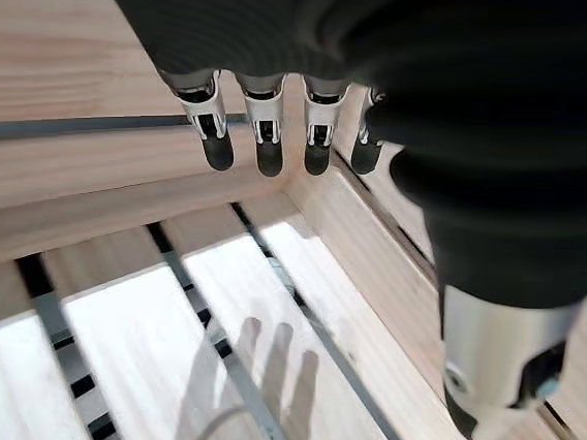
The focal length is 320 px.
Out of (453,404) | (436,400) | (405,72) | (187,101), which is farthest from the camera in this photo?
(436,400)

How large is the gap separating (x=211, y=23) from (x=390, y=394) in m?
0.273

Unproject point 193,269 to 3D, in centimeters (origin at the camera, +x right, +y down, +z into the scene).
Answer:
(-7.5, 3.7, 24.1)

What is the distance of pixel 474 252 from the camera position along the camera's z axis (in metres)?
0.058

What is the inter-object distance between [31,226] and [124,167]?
2.48 inches

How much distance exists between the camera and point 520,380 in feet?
0.209

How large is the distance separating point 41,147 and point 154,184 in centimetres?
7.9

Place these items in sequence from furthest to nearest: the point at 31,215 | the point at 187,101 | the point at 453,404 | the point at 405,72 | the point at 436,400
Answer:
the point at 436,400 > the point at 31,215 > the point at 187,101 > the point at 453,404 > the point at 405,72

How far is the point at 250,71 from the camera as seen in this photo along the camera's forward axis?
0.079 metres

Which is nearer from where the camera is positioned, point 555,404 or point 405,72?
point 405,72

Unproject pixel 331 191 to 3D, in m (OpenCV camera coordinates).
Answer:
(0.037, -0.027, 0.319)

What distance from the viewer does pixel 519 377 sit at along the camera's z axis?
6.4cm

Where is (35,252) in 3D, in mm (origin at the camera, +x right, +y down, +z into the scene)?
(-155, 20, 196)

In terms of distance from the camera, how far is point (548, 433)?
8.74 inches

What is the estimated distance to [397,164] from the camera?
0.217ft

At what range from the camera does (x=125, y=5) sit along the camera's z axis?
0.212 ft

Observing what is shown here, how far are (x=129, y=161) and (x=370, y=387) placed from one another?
24.0 centimetres

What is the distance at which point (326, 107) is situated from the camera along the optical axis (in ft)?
0.486

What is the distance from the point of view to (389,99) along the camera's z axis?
0.059 meters

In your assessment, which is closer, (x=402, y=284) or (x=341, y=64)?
(x=341, y=64)

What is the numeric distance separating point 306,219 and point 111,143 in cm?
18.9

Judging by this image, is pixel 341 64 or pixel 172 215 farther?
pixel 172 215
